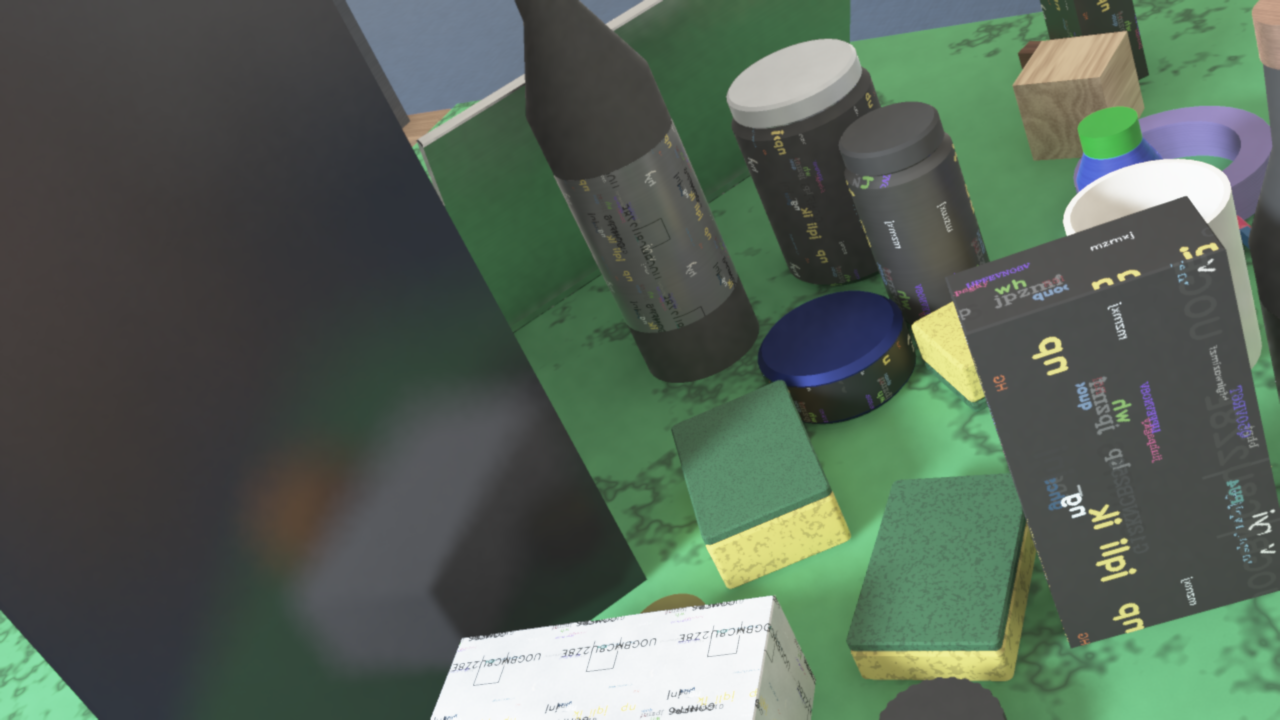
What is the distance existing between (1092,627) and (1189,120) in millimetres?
384

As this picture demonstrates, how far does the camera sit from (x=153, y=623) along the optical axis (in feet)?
2.023

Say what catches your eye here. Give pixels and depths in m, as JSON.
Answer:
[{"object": "box", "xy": [1128, 419], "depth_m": 0.526}]

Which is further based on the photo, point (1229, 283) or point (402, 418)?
point (402, 418)

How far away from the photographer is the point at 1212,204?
2.232 feet

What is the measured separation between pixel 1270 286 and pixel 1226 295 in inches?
1.57

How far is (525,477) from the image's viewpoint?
0.680m

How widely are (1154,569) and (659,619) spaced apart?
208 millimetres

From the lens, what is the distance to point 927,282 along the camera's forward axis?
787mm

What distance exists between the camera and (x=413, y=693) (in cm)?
69.1

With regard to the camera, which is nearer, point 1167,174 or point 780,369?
point 1167,174

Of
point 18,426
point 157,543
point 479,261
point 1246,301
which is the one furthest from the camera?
point 479,261

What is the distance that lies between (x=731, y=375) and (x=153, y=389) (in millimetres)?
375

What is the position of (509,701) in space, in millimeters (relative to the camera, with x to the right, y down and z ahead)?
(-57, 149, 616)

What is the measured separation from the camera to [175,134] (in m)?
0.554

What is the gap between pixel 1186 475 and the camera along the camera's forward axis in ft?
1.774

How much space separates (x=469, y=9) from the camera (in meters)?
4.315

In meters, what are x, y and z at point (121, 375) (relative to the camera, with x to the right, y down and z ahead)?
(-0.212, 0.006, 0.575)
